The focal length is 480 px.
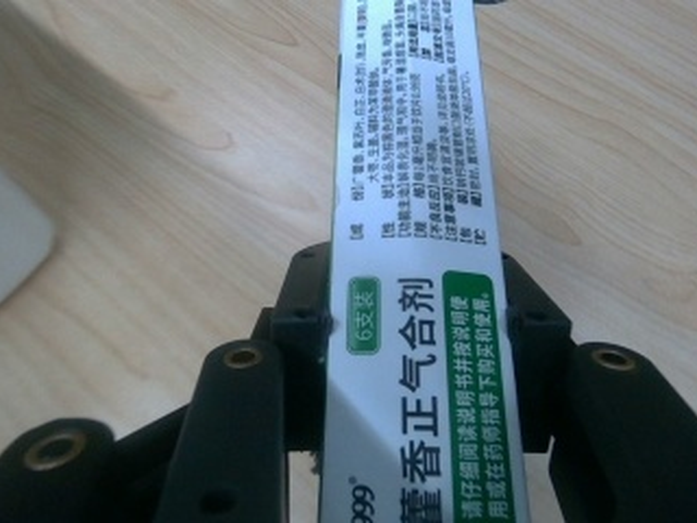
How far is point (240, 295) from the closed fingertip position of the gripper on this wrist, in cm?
9.4

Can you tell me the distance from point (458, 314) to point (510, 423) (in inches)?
0.71

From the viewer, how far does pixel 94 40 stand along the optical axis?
0.777 ft

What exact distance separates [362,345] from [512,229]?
0.473 ft

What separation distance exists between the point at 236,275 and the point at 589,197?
0.155 meters

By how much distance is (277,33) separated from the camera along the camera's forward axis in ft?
0.781

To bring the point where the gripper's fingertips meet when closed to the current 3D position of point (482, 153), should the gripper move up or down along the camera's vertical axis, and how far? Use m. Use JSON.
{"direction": "up", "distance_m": 0.027}

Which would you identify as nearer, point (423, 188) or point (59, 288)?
point (423, 188)

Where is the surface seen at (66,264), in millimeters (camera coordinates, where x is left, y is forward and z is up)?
(116, 194, -1)

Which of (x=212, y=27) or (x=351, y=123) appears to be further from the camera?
(x=212, y=27)

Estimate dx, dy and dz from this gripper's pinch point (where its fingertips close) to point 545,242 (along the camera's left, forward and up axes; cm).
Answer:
(-7.3, 8.5, 1.4)

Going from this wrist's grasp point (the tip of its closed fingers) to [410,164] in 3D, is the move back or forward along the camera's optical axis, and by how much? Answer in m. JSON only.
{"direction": "back", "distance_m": 0.023}

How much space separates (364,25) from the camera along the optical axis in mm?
110

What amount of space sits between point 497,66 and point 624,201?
0.088 meters

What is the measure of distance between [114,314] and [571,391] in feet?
0.566

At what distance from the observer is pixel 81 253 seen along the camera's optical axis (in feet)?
0.644

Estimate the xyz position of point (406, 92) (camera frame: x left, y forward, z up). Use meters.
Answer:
(-0.012, 0.096, 0.034)

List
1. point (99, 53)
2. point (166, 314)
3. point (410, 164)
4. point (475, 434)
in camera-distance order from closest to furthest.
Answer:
point (475, 434) → point (410, 164) → point (166, 314) → point (99, 53)

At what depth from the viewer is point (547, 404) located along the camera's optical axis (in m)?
0.078

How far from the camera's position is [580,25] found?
0.240 metres

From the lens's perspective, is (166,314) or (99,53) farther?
(99,53)

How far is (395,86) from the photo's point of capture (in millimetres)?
97

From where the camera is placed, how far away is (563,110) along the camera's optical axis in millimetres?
222

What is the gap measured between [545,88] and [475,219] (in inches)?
6.92

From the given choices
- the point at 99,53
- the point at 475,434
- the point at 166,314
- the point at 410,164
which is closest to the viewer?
the point at 475,434

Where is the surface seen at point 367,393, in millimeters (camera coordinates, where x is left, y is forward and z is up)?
(-3, 72, -20)

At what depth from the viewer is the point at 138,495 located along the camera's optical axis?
2.46 inches
